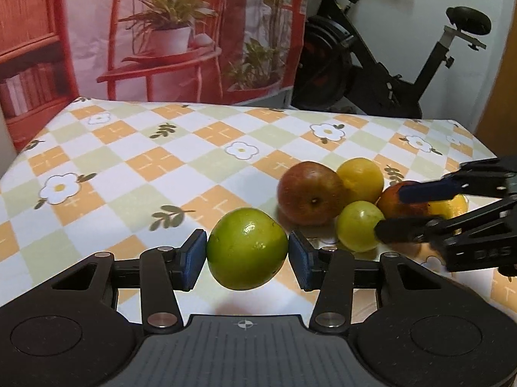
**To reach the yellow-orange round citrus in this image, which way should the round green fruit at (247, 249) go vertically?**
Up.

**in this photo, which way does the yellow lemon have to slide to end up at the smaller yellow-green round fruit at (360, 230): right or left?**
Left.

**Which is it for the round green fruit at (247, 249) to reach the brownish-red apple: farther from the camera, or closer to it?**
Farther.

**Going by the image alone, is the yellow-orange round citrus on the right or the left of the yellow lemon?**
Left.

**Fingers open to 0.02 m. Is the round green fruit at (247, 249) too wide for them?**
Yes.

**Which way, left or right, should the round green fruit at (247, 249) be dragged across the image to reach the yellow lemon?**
Right.

